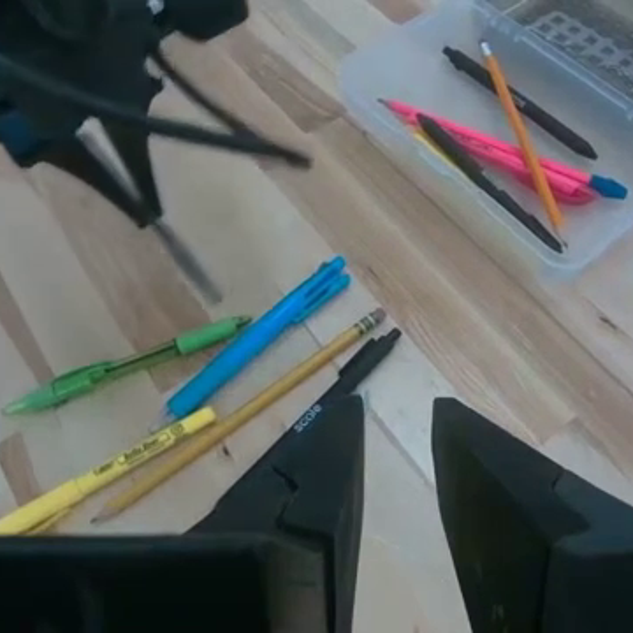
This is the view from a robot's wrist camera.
Operator: With zero at the image's left edge, would a horizontal ruler reading at the green pen at (80, 380) exceed one at the black pen at (470, 67)?
A: yes
B: no
Robot: B
Operator: If this photo were turned upside down, would the blue pen at (329, 282) show up to the left or right of the green pen at (80, 380)?
A: left
B: right
Robot: A
Operator: Which side of the black pen at (470, 67) do I nudge, right or left, so it ends up farther from the middle of the image?
A: right
B: left
Robot: B
